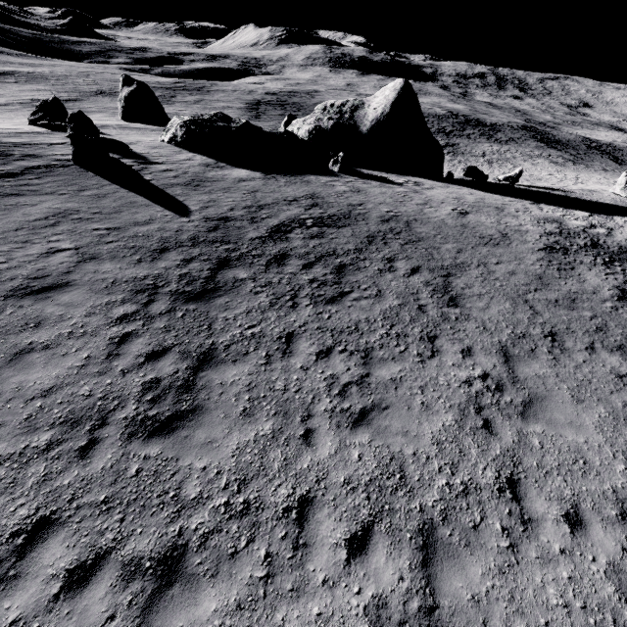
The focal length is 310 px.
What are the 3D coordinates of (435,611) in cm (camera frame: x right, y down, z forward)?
(179, 437, 460)

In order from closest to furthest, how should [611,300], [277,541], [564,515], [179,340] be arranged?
1. [277,541]
2. [564,515]
3. [179,340]
4. [611,300]

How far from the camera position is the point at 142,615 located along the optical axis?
4262mm

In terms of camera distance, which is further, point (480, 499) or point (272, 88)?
point (272, 88)

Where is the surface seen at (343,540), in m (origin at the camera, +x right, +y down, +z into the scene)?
(0.49, 3.73, 5.16)

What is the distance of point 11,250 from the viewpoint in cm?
973

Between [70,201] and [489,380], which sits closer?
[489,380]

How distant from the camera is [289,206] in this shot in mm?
14859

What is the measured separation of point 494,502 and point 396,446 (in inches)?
76.5

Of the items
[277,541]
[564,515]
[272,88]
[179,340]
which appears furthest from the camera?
[272,88]

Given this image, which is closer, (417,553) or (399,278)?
(417,553)

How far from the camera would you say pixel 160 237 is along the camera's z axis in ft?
37.3

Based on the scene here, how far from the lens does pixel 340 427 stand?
22.0 ft

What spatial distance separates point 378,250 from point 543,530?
971 cm

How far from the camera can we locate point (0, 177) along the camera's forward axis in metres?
13.0

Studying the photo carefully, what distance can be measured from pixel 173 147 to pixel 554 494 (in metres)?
24.4

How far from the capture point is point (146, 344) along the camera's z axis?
25.5 ft

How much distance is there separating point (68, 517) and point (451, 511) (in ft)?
21.1

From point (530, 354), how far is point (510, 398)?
2.10m

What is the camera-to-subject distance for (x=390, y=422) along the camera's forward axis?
22.7 feet

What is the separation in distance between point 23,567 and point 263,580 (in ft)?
11.2

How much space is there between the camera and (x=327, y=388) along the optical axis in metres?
7.43

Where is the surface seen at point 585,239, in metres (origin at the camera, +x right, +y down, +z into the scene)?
(14.16, -3.85, 16.33)
